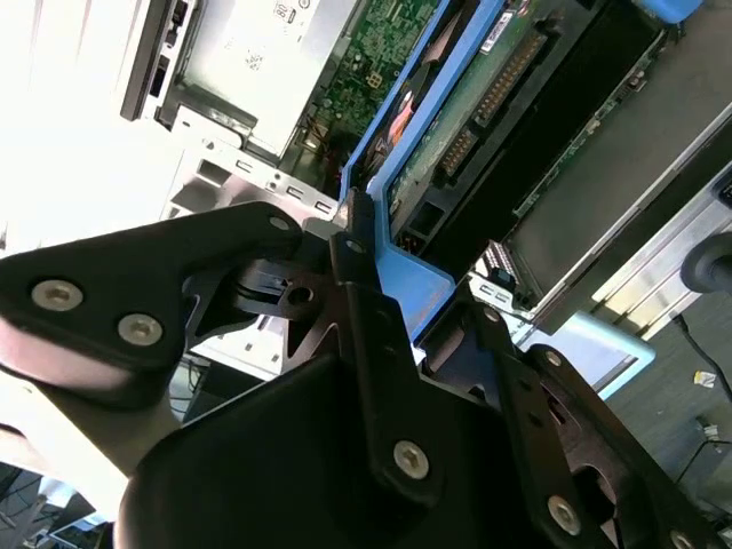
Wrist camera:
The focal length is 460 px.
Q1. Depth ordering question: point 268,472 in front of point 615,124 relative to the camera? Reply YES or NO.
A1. YES

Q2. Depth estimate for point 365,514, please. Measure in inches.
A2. 2.5

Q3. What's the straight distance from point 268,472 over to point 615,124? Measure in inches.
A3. 17.9

